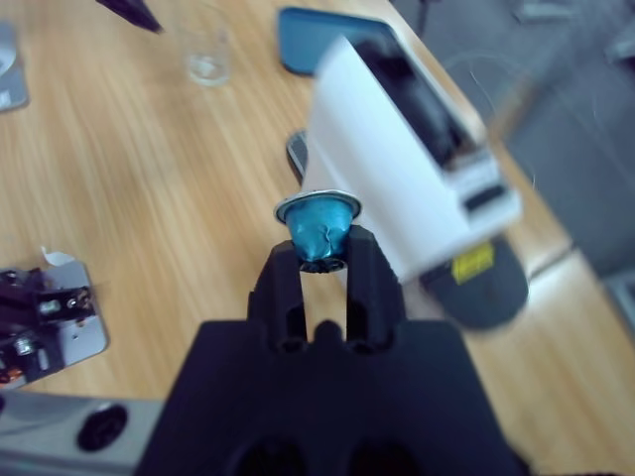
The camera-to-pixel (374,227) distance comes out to 27.1 centimetres.
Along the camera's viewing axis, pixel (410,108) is 22.9 centimetres out.
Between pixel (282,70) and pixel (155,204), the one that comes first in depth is pixel (155,204).
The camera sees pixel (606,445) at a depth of 40.9 centimetres.
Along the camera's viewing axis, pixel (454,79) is 183.2 centimetres out.
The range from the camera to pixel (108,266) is 34.5 centimetres.
